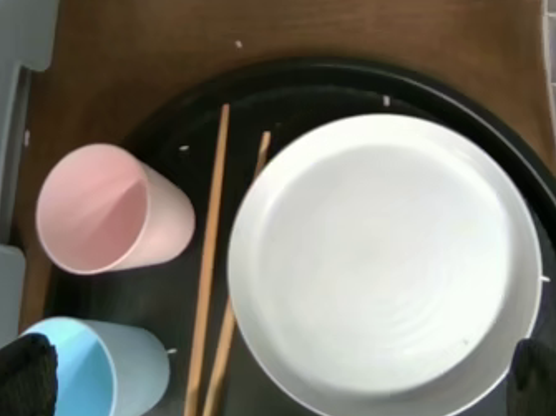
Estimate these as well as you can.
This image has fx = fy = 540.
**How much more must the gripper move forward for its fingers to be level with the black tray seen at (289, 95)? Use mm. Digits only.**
301

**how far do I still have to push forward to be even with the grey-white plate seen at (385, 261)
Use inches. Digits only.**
8.4

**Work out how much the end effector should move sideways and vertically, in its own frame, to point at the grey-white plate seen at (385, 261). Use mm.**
66 right, 123 down

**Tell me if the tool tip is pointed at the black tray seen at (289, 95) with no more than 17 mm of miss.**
No.

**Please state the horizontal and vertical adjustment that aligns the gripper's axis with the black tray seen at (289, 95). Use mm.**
5 right, 41 down

